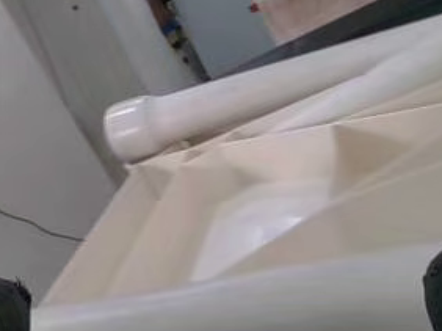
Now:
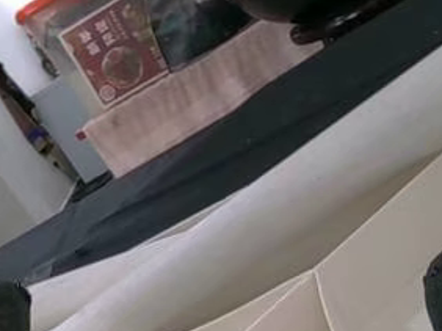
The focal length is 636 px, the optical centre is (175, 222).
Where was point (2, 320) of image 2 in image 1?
on the gripper
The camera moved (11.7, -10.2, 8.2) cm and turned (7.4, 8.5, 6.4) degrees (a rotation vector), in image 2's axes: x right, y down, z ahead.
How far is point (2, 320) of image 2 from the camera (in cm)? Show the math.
In image 1: it moves with the camera, so can't triangulate
Estimated depth ≈ 8.9 cm
